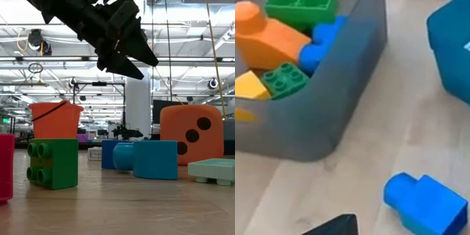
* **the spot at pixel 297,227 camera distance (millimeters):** 297
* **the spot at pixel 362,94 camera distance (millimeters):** 373
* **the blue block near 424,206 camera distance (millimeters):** 249
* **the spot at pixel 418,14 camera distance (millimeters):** 437
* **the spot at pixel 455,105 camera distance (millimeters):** 341
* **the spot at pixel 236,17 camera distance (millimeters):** 382
